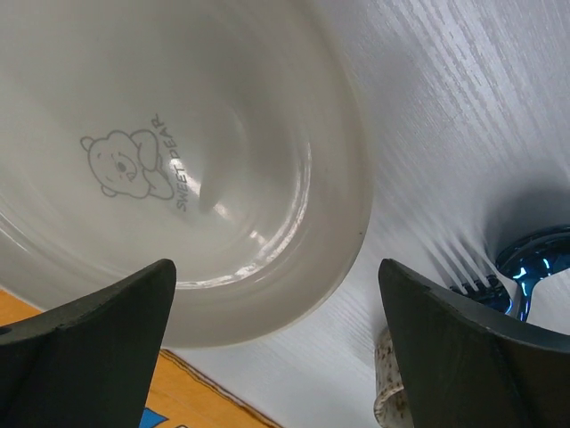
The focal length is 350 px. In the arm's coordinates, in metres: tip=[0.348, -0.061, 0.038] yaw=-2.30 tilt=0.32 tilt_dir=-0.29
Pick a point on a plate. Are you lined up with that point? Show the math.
Plate: at (189, 133)
Where the gripper would land: (283, 231)
Offset right in the picture: about -0.039 m
Offset up in the picture: about 0.048 m
Picture right, in the arm's axes = (cos(yaw), sin(yaw)) = (cos(-2.30), sin(-2.30)) = (-0.666, -0.746)
Picture up, in the arm's axes = (-sin(yaw), cos(yaw)) = (0.746, -0.666)
Move = offset right * picture right + offset up * picture up = -0.039 * (-0.666, -0.746) + 0.048 * (0.746, -0.666) = (0.062, -0.003) m
Goal = tip + move = (0.348, -0.061) + (0.062, -0.003) = (0.410, -0.064) m
Distance to move = sqrt(0.062^2 + (-0.003)^2) = 0.062 m
Lined up (within 0.02 m)? 0.062 >= 0.02, so no
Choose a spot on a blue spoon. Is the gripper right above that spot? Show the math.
Blue spoon: at (537, 256)
Where the gripper would land: (283, 231)
Offset right in the picture: about 0.115 m
Offset up in the picture: about 0.002 m
Picture right, in the arm's axes = (cos(yaw), sin(yaw)) = (cos(-2.30), sin(-2.30)) = (-0.666, -0.746)
Picture up, in the arm's axes = (-sin(yaw), cos(yaw)) = (0.746, -0.666)
Move = offset right * picture right + offset up * picture up = 0.115 * (-0.666, -0.746) + 0.002 * (0.746, -0.666) = (-0.075, -0.087) m
Goal = tip + move = (0.348, -0.061) + (-0.075, -0.087) = (0.273, -0.148) m
Distance to move = sqrt((-0.075)^2 + (-0.087)^2) = 0.115 m
Lined up (within 0.02 m)? 0.115 >= 0.02, so no
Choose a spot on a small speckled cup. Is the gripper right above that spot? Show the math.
Small speckled cup: at (393, 414)
Where the gripper would land: (283, 231)
Offset right in the picture: about 0.067 m
Offset up in the picture: about -0.101 m
Picture right, in the arm's axes = (cos(yaw), sin(yaw)) = (cos(-2.30), sin(-2.30)) = (-0.666, -0.746)
Picture up, in the arm's axes = (-sin(yaw), cos(yaw)) = (0.746, -0.666)
Move = offset right * picture right + offset up * picture up = 0.067 * (-0.666, -0.746) + (-0.101) * (0.746, -0.666) = (-0.120, 0.017) m
Goal = tip + move = (0.348, -0.061) + (-0.120, 0.017) = (0.228, -0.044) m
Distance to move = sqrt((-0.120)^2 + 0.017^2) = 0.121 m
Lined up (within 0.02 m)? 0.121 >= 0.02, so no
